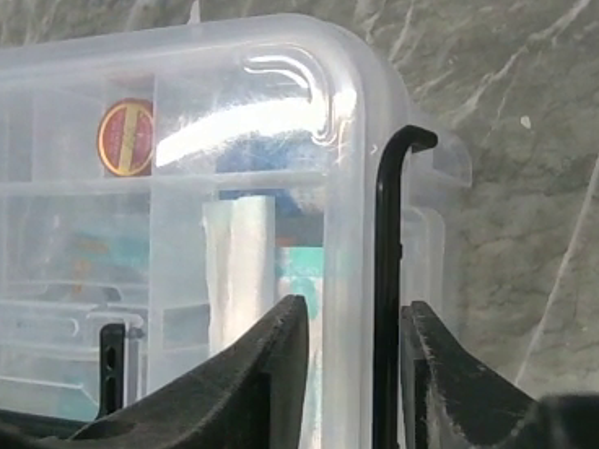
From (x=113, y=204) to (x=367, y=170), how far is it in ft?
0.268

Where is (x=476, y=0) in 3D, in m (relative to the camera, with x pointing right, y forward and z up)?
(0.076, 0.270, 0.097)

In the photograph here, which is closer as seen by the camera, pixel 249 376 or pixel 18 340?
pixel 249 376

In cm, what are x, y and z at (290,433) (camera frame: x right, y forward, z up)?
(-0.1, 12.1, -3.9)

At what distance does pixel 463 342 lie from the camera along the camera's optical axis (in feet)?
0.873

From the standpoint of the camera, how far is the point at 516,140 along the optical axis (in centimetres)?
25.9

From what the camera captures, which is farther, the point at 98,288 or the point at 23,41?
the point at 23,41

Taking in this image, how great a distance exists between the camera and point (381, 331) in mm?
152

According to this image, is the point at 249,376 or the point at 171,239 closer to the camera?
the point at 249,376

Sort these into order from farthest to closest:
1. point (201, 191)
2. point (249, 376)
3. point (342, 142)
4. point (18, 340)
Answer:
point (18, 340)
point (201, 191)
point (342, 142)
point (249, 376)

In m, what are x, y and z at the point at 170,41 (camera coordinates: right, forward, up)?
(-0.035, 0.181, 0.050)

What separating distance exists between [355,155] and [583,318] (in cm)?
14.4

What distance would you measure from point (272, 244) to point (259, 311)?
18 mm

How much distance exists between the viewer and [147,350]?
0.583ft

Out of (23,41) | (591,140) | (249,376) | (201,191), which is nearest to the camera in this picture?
(249,376)

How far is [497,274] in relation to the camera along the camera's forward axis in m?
0.261

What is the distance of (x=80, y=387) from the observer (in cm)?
18.3

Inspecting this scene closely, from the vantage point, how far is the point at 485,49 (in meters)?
0.267

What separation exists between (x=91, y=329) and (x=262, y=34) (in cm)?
9.3

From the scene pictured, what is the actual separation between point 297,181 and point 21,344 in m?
0.099

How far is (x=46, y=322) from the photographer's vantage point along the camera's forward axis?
0.194 metres

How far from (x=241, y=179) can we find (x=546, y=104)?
0.485 feet

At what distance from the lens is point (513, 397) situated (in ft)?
0.273
